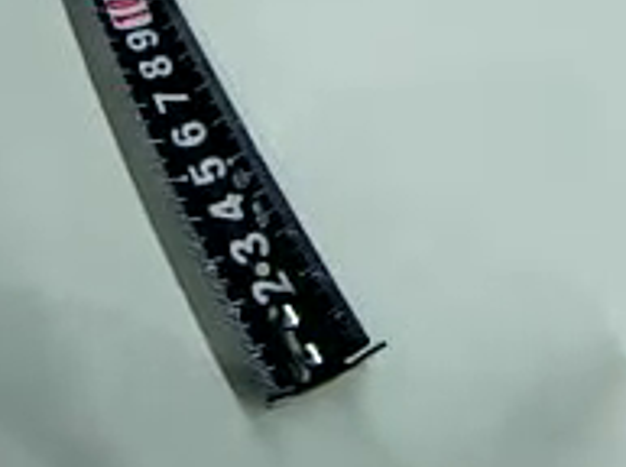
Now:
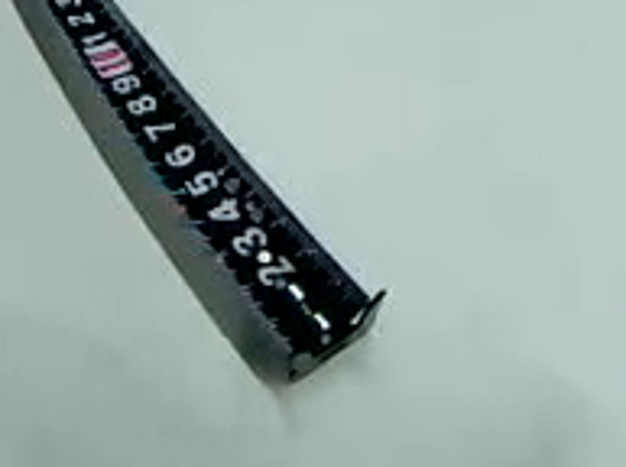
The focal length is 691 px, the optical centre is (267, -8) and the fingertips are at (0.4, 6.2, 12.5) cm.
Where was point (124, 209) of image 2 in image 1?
[123, 185]
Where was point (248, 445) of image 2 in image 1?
[230, 466]
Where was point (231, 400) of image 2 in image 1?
[217, 421]
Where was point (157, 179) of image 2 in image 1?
[158, 161]
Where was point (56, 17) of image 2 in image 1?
out of view
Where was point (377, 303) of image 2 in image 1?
[376, 351]
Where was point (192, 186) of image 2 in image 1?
[197, 173]
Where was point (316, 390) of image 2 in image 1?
[297, 420]
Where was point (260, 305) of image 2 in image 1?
[248, 327]
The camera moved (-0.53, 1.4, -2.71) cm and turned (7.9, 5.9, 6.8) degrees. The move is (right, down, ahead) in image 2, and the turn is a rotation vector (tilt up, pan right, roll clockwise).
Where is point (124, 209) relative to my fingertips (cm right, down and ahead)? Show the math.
In image 1: (123, 185)
Lens distortion: large, but it mostly cancels out here
Without the rotation = (123, 185) rotated by (-7.9, -5.9, -6.8) degrees = (69, 321)
Disparity in y = 321 − 209 = 112 px
Pixels from centre = 321 − (-8) = 329 px
Depth = (focal length × move down − pixels from centre × move ahead) / disparity = (691 × 1.4 − 329 × (-2.71)) / 112 = (967.4 − (-891.59)) / 112 = 1858.99 / 112 = 16.6 cm
Right of the camera ≈ -3.6 cm
Down from the camera ≈ 5.5 cm
Offset = (right, down, depth) − fingertips = (-3.6, 5.5, 16.6) − (0.4, 6.2, 12.5) = (-4.0, -0.7, 4.1) cm
Would the fingertips close on that exact spot? no
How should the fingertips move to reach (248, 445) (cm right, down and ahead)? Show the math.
In image 1: (230, 466)
Lens distortion: too large to triangulate
Estimated depth ≈ 13.1 cm
Right of the camera ≈ -0.4 cm
Down from the camera ≈ 10.2 cm
Offset = (right, down, depth) − fingertips = (-0.4, 10.2, 13.1) − (0.4, 6.2, 12.5) = (-0.8, 4.0, 0.6) cm
Would the fingertips close on that exact spot? no
